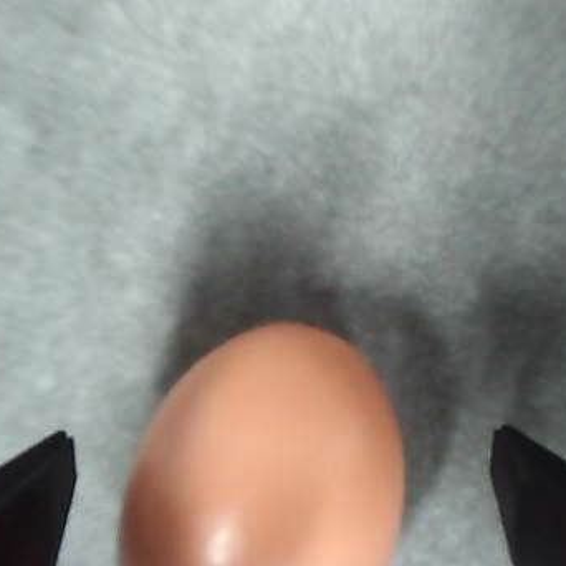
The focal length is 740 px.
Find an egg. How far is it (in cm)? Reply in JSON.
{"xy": [260, 523], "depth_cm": 10.6}
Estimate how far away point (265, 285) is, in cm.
14.3
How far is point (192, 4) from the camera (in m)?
0.148
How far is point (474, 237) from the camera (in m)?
0.137
